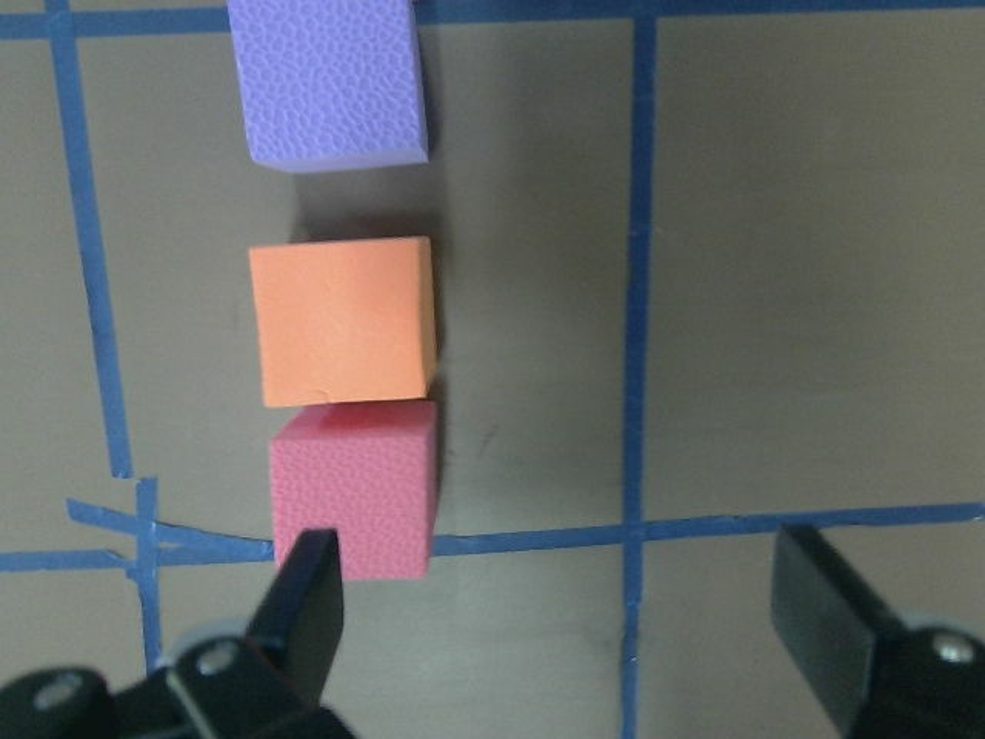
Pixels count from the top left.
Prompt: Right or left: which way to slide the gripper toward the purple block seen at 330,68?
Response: left

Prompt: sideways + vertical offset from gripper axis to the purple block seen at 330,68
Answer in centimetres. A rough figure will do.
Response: 7 centimetres to the left; 12 centimetres up

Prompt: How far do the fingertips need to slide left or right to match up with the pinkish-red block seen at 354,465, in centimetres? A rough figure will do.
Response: 7 centimetres to the left

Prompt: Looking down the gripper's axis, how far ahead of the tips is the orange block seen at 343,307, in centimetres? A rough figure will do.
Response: 11 centimetres

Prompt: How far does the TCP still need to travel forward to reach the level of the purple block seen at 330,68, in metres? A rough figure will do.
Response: 0.11 metres

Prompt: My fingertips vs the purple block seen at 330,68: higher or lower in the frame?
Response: lower

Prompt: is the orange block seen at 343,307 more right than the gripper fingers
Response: no

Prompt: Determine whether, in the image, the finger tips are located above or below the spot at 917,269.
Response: below

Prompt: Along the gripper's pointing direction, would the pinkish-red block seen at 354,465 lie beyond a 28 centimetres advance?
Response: no

